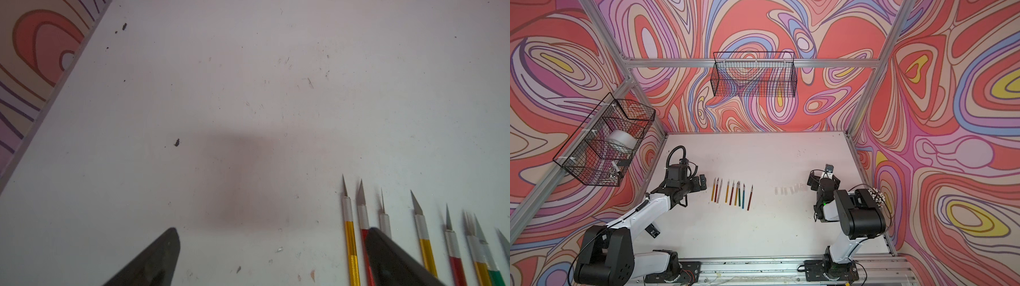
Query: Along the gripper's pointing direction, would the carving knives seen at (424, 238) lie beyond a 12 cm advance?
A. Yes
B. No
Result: B
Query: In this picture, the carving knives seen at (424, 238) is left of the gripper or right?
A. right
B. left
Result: A
